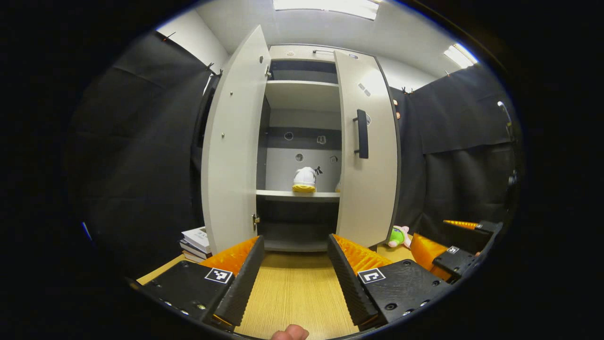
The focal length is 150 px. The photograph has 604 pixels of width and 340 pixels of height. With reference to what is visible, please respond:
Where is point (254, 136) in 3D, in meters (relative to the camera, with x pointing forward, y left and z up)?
(0.430, 0.140, 0.121)

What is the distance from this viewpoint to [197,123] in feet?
2.513

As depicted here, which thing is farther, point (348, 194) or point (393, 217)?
point (393, 217)

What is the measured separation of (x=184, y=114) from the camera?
0.647 m

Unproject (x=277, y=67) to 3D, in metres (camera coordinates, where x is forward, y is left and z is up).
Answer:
(0.526, 0.105, 0.543)

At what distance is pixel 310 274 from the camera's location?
1.358 ft

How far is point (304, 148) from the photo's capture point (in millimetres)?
731

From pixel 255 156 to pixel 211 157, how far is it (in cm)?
24.8

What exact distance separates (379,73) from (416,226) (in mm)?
1353

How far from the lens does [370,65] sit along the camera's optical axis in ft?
1.338

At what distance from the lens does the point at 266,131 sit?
0.661 meters

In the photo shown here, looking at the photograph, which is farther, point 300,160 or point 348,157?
point 300,160

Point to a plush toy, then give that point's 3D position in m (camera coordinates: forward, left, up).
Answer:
[398,236], at (0.517, -0.445, -0.331)

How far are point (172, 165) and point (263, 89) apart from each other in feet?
2.124

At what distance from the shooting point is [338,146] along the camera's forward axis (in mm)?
736

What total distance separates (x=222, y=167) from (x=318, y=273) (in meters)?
0.497

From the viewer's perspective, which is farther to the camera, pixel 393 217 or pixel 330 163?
pixel 330 163

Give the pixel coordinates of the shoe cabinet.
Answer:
(302, 52)

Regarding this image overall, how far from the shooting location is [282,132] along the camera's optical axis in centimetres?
72.0
